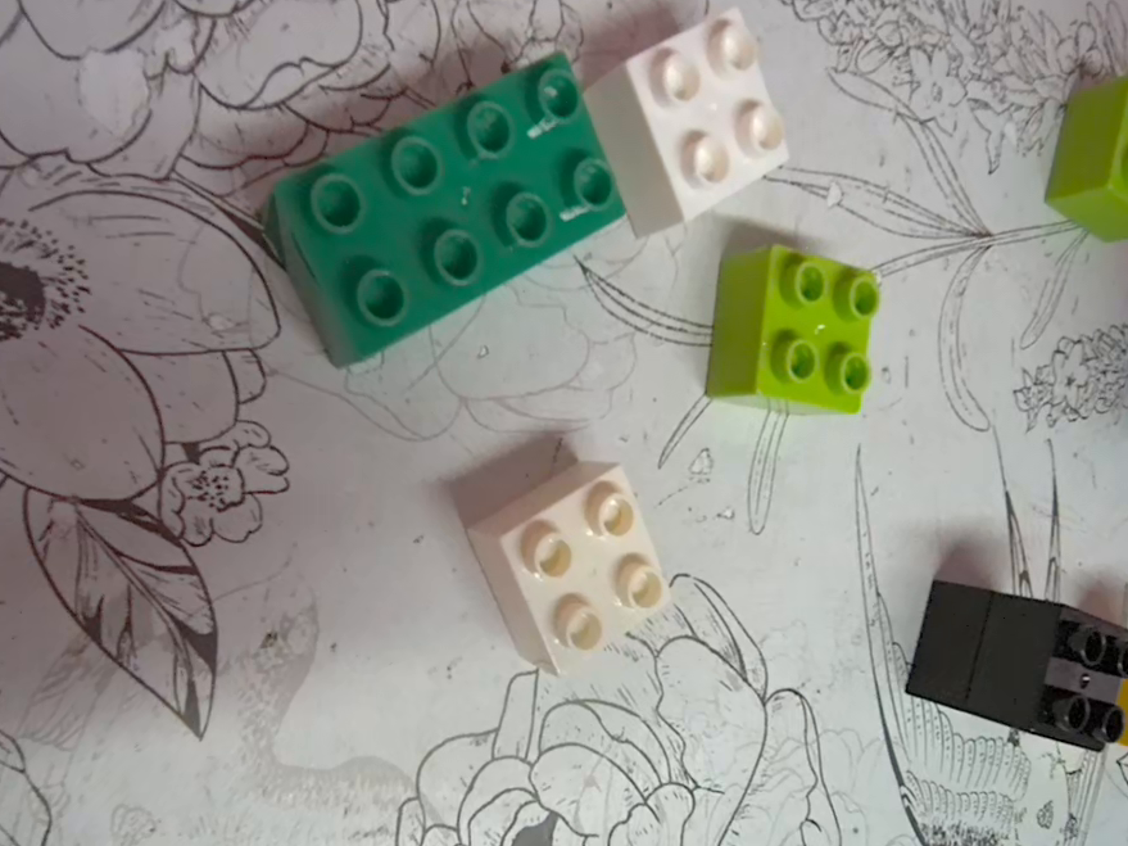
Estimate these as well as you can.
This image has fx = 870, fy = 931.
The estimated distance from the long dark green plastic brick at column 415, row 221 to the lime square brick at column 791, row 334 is 88 mm.
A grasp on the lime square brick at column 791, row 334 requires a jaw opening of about 37 mm.
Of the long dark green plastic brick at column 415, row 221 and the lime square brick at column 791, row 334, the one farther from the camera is the lime square brick.
